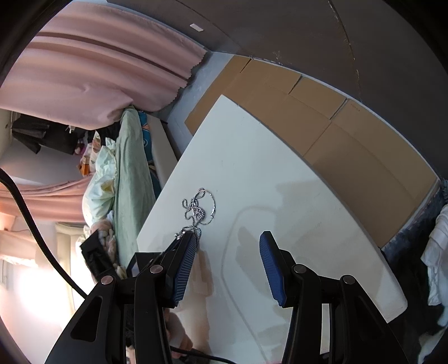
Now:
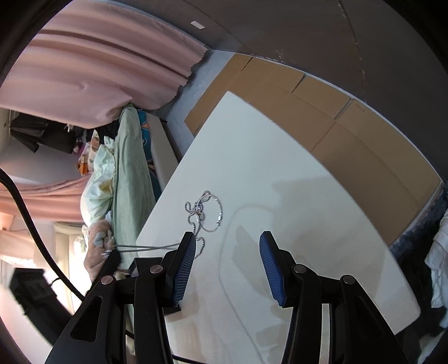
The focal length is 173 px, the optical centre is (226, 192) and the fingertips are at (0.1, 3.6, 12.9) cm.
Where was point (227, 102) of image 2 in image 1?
[221, 106]
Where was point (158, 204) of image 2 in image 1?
[157, 202]
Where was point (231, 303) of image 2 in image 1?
[234, 302]
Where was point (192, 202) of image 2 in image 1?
[188, 198]
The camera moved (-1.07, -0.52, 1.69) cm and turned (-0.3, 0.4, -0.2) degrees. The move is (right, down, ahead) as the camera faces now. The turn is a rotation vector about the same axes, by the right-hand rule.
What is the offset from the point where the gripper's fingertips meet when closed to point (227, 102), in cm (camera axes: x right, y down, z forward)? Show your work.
Same point in image 1: (221, 106)
Lens distortion: too large to triangulate
Depth by eye ≈ 23.1 cm
Right of the camera ≈ 0.1 cm
Down from the camera ≈ -13.3 cm
From the fingertips = (right, down, depth) - fingertips = (0.1, -13.3, 23.1) - (0.1, 3.6, 12.9) = (0.0, -16.9, 10.2) cm
Is that point where the fingertips would close? no
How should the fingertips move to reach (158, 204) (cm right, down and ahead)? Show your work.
Same point in image 1: (157, 202)
Lens distortion: small
Without the rotation = (157, 202) rotated by (0.3, -0.4, 0.2) degrees = (156, 201)
Disparity in y = 201 - 204 = -3 px, too small to triangulate
Depth by eye ≈ 34.2 cm
Right of the camera ≈ -14.2 cm
Down from the camera ≈ 2.5 cm
From the fingertips = (right, down, depth) - fingertips = (-14.2, 2.5, 34.2) - (0.1, 3.6, 12.9) = (-14.3, -1.1, 21.3) cm
Is that point where the fingertips would close? no
